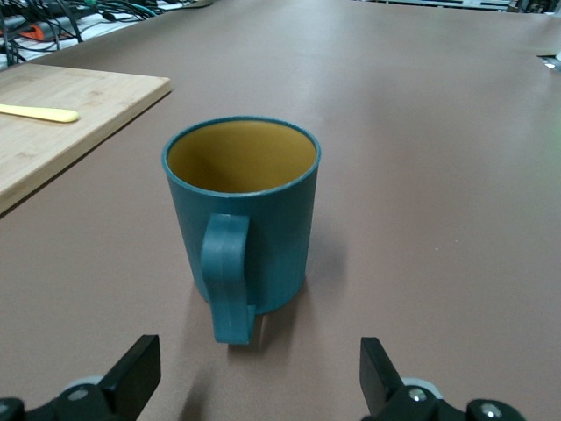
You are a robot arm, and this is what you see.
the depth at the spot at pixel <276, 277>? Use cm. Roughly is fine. about 19 centimeters
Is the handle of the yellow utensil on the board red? No, it's yellow.
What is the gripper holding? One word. Nothing
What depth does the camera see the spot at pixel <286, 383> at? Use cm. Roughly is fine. about 17 centimeters
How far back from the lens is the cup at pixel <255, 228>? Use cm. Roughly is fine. about 16 centimeters
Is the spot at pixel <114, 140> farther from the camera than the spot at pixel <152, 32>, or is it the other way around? the spot at pixel <152, 32>
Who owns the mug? Can't tell from the photo.
